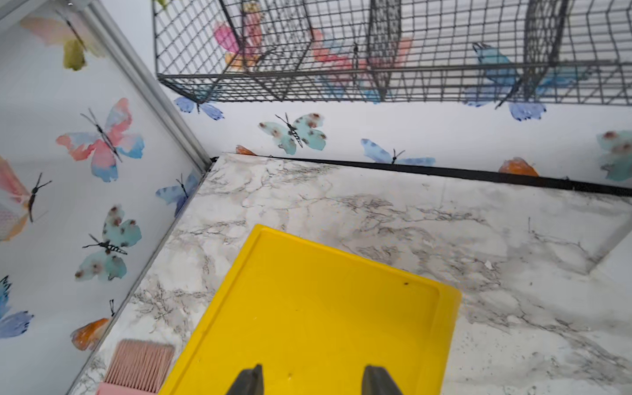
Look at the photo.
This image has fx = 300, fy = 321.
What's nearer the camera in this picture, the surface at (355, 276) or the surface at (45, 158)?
the surface at (355, 276)
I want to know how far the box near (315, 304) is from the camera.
0.223 m
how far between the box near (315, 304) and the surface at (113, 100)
0.562 m
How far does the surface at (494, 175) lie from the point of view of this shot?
0.524 m
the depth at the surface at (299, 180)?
0.613 m
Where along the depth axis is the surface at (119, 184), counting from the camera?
0.580 m
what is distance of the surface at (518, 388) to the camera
0.340 m
